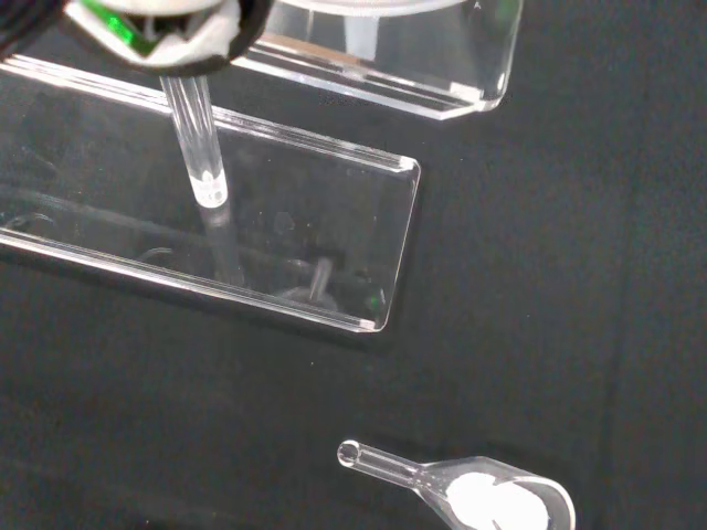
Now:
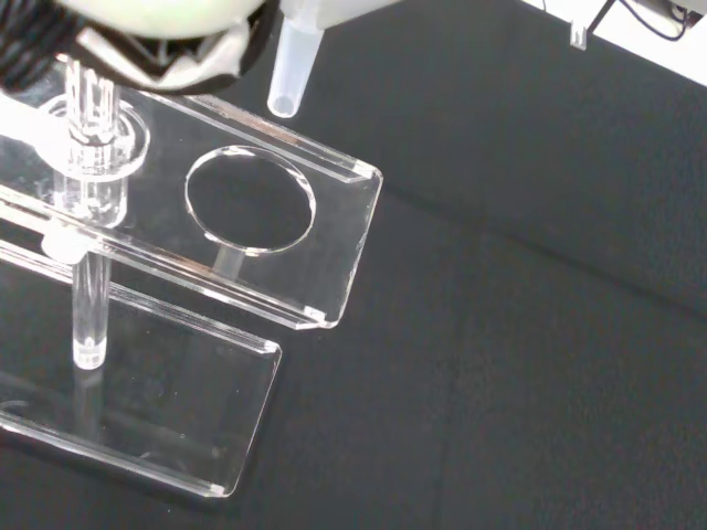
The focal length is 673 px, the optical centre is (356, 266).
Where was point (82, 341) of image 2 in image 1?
[199, 177]
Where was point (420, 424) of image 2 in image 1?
[593, 234]
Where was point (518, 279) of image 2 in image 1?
out of view
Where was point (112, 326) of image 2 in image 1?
[228, 157]
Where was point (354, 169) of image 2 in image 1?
out of view
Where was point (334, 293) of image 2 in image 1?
[490, 60]
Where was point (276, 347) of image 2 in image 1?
[413, 163]
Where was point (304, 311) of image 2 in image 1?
[451, 91]
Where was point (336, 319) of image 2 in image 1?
[497, 97]
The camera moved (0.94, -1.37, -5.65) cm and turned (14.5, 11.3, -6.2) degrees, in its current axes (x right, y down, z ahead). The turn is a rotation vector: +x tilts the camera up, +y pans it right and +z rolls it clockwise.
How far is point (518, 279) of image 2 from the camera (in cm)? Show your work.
Same point in image 1: out of view, so can't triangulate
Estimated depth ≈ 51.8 cm
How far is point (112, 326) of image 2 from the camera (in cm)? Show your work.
Same point in image 1: (228, 157)
Lens distortion: small
With the camera's turn undone = (228, 157) rotated by (-14.5, -11.3, 6.2) degrees = (89, 306)
Parallax in x = 89 − 112 = -23 px
Pixels from centre = 89 − 356 = -267 px
Depth = (focal length × move right − pixels from centre × move ahead) ÷ parallax = (673 × 0.94 − (-267) × (-5.65)) ÷ (-23) = (632.62 − 1508.55) ÷ (-23) = -875.93 ÷ (-23) = 38.1 cm
